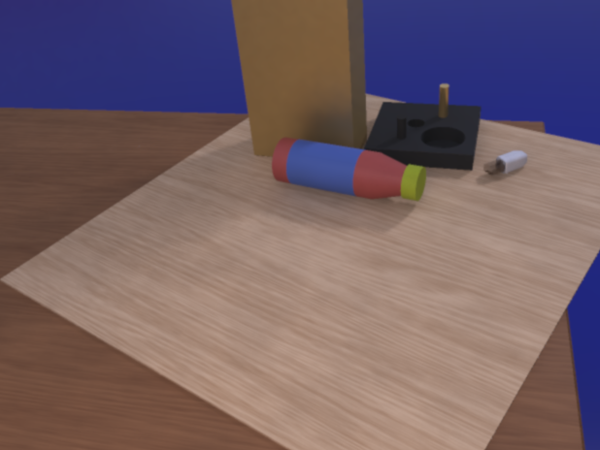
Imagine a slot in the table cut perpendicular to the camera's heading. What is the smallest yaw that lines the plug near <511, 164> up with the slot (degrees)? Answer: 26
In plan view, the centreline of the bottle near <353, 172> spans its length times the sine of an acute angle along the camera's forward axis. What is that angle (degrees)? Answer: 26
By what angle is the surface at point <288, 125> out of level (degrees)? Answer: 90
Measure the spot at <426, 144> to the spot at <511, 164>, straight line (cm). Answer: 9.2
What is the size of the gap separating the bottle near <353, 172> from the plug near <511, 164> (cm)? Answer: 6.4
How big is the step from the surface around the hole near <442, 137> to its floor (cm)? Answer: 1.5
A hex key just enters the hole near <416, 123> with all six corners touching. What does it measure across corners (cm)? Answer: 1.8
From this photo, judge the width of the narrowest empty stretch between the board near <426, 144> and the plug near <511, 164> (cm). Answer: 1.1
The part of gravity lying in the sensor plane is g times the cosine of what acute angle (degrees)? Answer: 36
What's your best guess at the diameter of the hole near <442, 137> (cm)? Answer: 4.3
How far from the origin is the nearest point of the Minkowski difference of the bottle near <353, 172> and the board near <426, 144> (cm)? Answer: 2.9
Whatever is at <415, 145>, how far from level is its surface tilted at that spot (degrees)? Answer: 1
